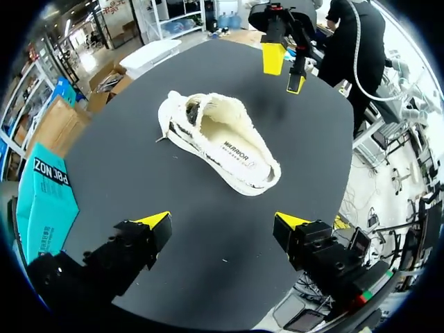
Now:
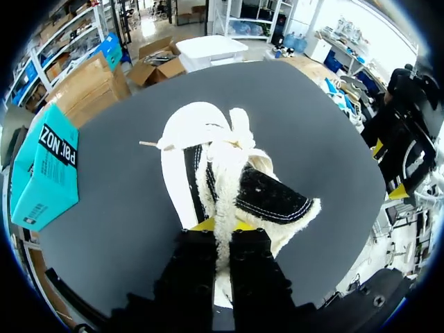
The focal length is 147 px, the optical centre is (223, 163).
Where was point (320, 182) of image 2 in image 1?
[272, 111]
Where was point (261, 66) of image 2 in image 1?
[196, 50]
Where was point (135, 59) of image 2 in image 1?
[88, 93]
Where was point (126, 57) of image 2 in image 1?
[79, 95]
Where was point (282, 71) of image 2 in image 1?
[214, 47]
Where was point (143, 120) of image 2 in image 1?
[113, 125]
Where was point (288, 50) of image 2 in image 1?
[223, 30]
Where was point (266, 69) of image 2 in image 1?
[200, 50]
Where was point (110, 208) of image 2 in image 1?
[107, 201]
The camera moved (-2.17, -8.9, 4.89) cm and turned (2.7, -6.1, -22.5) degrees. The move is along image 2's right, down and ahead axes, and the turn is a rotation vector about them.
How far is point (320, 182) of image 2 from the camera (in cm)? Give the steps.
Same point in image 1: (272, 111)
Lens distortion: too large to triangulate
Estimated depth ≈ 26.0 cm
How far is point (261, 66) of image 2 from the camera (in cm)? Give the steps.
Same point in image 1: (196, 50)
Lens distortion: too large to triangulate
Estimated depth ≈ 43.5 cm
